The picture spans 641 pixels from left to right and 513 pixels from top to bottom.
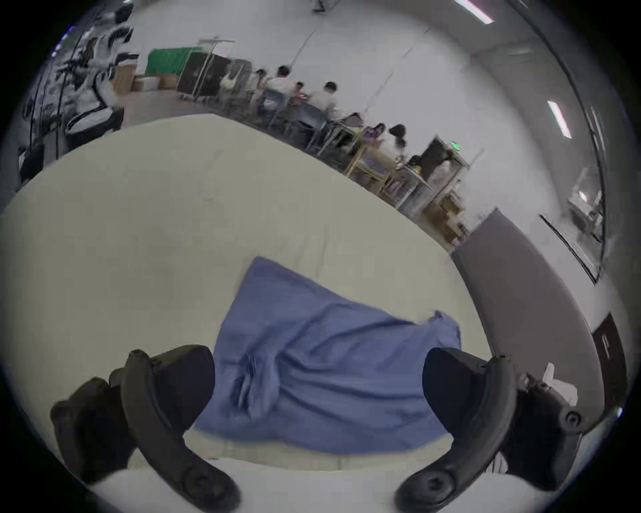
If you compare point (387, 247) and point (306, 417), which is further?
point (387, 247)

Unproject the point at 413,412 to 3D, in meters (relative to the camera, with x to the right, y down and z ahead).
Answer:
(0.193, 0.321, 0.275)

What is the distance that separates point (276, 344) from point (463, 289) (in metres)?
1.187

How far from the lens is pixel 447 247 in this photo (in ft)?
14.702

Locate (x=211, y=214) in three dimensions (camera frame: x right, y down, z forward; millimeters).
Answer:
(-253, -99, 387)

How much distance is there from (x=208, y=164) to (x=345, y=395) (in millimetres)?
742

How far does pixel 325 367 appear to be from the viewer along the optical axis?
27.7cm

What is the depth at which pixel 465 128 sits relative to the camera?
381.8 cm

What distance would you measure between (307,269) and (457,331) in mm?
626

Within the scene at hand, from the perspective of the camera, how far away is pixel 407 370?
0.354 m

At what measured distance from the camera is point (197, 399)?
62mm

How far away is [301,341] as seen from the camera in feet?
0.954

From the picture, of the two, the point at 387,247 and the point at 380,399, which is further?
the point at 387,247

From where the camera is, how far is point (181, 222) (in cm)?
32.6

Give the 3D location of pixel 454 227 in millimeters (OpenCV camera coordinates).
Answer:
(3808, -861, 4522)

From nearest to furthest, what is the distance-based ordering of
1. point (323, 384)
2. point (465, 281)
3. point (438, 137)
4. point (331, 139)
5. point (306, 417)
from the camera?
point (306, 417) < point (323, 384) < point (465, 281) < point (331, 139) < point (438, 137)

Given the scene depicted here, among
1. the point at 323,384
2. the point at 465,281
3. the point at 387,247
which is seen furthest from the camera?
the point at 465,281

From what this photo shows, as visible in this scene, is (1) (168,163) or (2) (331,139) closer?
(1) (168,163)

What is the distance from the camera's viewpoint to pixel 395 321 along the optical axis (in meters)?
0.442

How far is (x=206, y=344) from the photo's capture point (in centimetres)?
21.6

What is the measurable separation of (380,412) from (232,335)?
0.286 metres

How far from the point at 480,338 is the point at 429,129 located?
6.009m

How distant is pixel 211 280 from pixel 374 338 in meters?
0.339
